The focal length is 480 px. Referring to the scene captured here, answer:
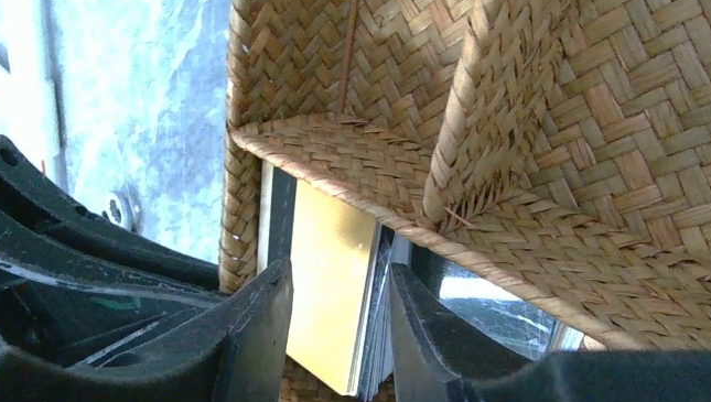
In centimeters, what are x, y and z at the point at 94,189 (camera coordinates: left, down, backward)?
(22.4, -0.9, -40.9)

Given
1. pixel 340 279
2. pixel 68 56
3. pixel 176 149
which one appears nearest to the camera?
pixel 340 279

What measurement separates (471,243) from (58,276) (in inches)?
5.14

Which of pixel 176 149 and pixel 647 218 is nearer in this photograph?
pixel 647 218

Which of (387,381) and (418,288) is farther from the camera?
(387,381)

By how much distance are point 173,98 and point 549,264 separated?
0.25m

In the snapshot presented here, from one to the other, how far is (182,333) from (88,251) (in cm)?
11.8

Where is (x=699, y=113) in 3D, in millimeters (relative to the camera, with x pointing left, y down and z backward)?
(-91, -23, -126)

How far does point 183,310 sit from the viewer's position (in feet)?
0.58

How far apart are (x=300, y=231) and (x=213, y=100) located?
0.13 metres

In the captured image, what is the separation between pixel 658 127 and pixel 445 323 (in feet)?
0.29

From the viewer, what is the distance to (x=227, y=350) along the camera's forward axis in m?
0.08

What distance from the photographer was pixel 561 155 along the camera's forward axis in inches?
5.94

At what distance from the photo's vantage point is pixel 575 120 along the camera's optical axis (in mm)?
146

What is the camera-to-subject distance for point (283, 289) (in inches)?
5.21

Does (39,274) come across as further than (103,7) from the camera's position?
No

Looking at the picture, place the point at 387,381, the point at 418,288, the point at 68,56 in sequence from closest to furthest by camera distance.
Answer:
1. the point at 418,288
2. the point at 387,381
3. the point at 68,56

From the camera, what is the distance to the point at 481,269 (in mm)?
114

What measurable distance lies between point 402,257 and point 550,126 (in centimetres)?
6.3

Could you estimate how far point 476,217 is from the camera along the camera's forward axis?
0.13m

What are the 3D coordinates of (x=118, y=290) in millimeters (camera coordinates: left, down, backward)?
(82, 31, -165)

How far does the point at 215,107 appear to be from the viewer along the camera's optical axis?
0.876 feet

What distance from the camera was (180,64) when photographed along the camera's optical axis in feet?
0.92
